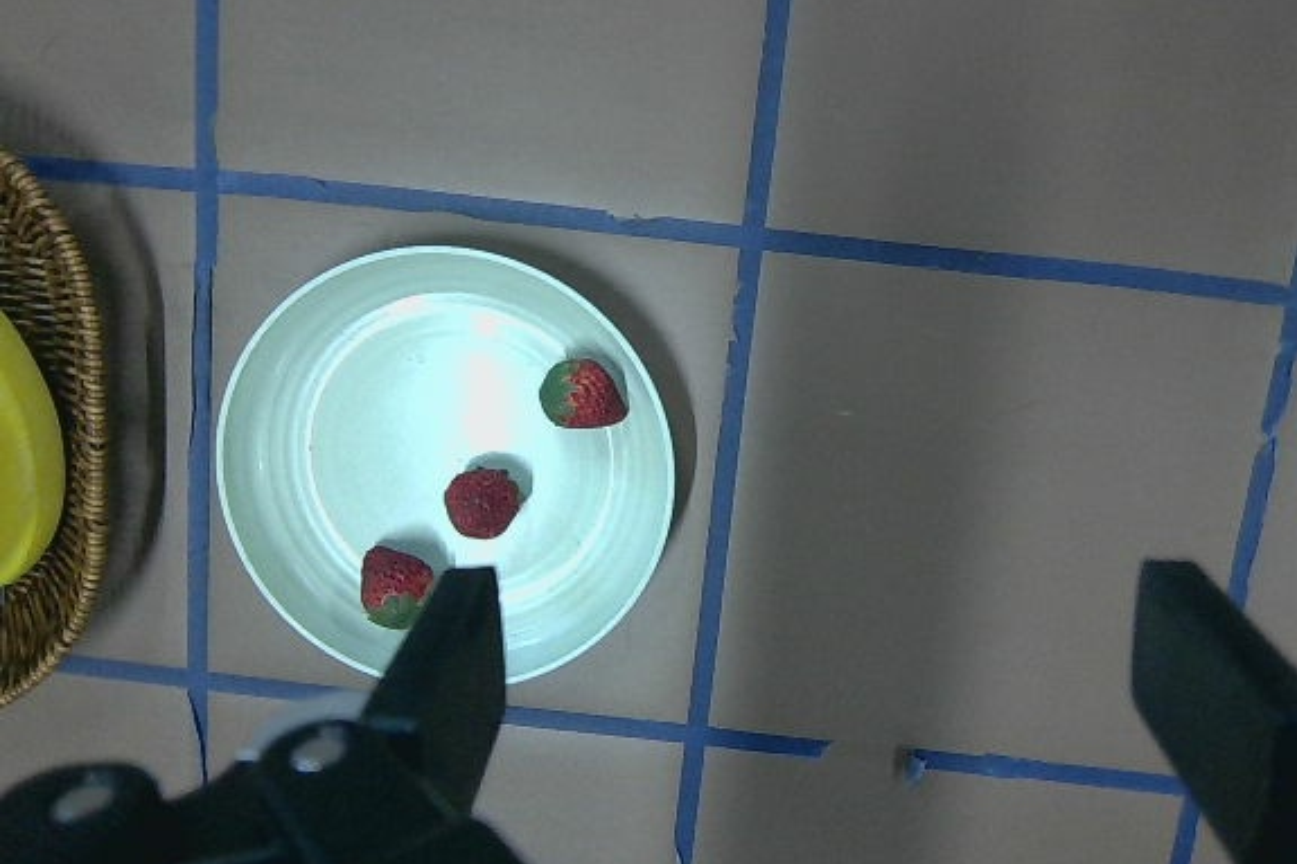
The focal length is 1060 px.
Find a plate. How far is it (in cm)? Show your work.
Location: (362, 434)
Endpoints: (218, 445), (675, 480)
Apparent span = √((675 − 218)² + (480 − 445)²) = 458 px
Actual span ≈ 19.8 cm
Depth = focal length × actual span / apparent span = 1060 × 19.8 / 458 = 45.8 cm
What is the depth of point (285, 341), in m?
0.452
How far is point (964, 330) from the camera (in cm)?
46.1
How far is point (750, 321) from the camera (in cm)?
46.2
